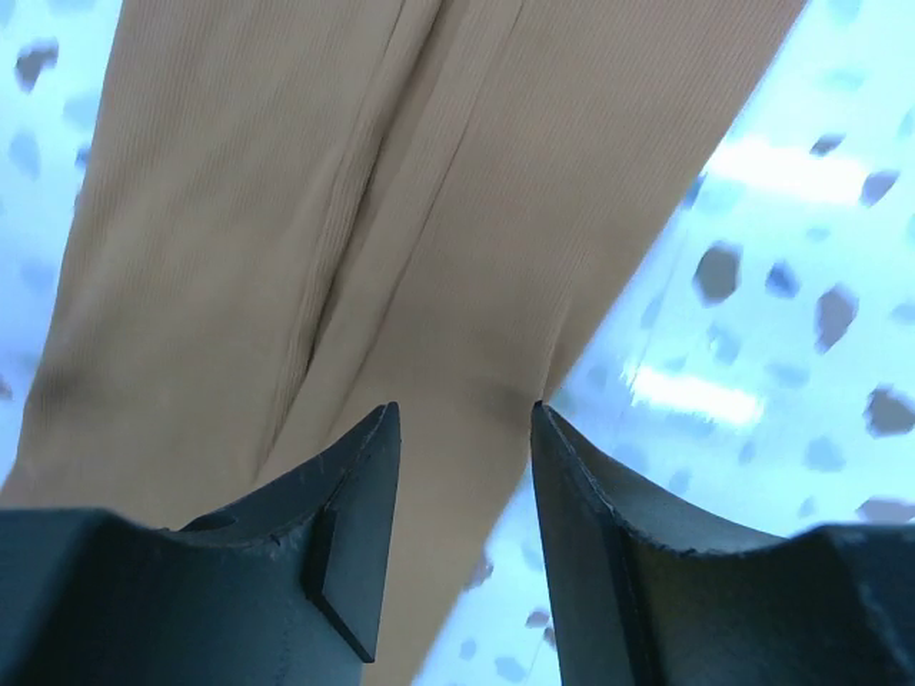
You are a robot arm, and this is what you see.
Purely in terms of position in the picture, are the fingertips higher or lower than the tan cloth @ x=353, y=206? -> lower
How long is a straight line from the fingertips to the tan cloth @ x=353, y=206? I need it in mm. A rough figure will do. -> 88
